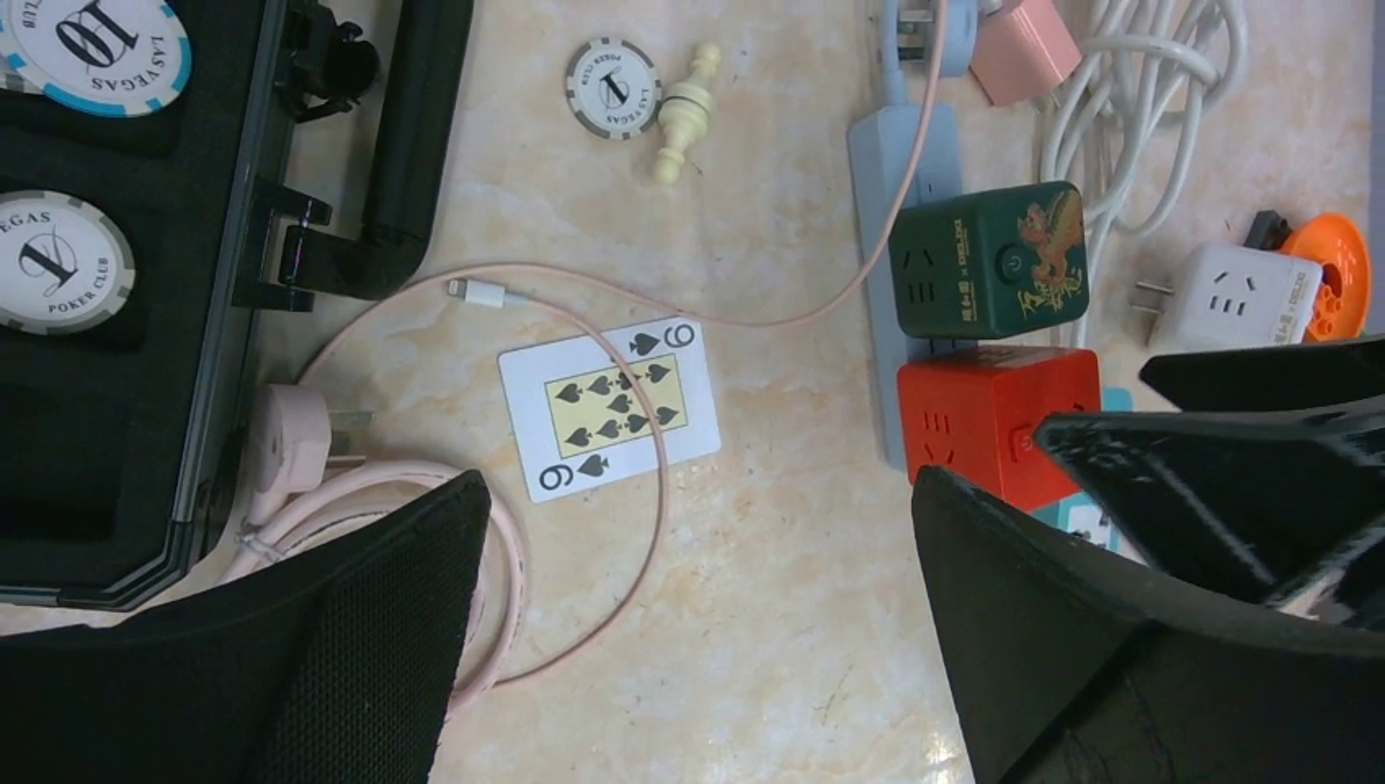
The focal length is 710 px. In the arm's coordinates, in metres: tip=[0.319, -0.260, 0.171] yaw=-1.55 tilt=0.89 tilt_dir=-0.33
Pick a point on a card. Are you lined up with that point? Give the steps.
Card: pixel (578, 417)
Where the gripper would land if it went straight down: (554, 421)
Offset right in the picture: about 0.010 m
Offset up in the picture: about 0.002 m
Picture right, in the arm's axes = (cos(yaw), sin(yaw)) = (cos(-1.55), sin(-1.55)) = (0.021, -1.000)
Picture up, in the arm's axes = (-sin(yaw), cos(yaw)) = (1.000, 0.021)
Move = offset right * picture right + offset up * picture up = 0.010 * (0.021, -1.000) + 0.002 * (1.000, 0.021) = (0.002, -0.010) m
New position = tip + move = (0.319, -0.260) + (0.002, -0.010) = (0.321, -0.270) m
Distance to move = sqrt(0.002^2 + (-0.010)^2) = 0.010 m
Lined up (within 0.02 m)? 0.010 < 0.02, so yes
